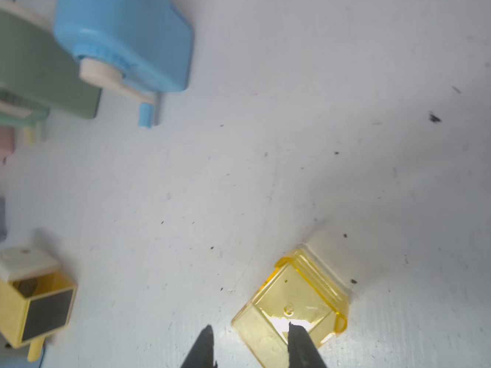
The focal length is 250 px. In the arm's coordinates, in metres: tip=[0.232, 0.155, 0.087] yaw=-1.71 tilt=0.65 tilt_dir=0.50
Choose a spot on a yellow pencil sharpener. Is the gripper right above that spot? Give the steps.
Yellow pencil sharpener: at (30, 299)
Where the gripper would land: (283, 281)
Offset right in the picture ≈ -0.213 m
Offset up in the picture ≈ -0.033 m
Picture right, in the arm's axes = (cos(yaw), sin(yaw)) = (cos(-1.71), sin(-1.71)) = (-0.139, -0.990)
Picture up, in the arm's axes = (-sin(yaw), cos(yaw)) = (0.990, -0.139)
Move = offset right · picture right + offset up · picture up = -0.213 · (-0.139, -0.990) + (-0.033) · (0.990, -0.139) = (-0.003, 0.215) m
Goal = tip + move = (0.232, 0.155) + (-0.003, 0.215) = (0.229, 0.370) m
Distance to move = √((-0.003)² + 0.215²) = 0.215 m
Lined up (within 0.02 m)? 0.215 ≥ 0.02, so no
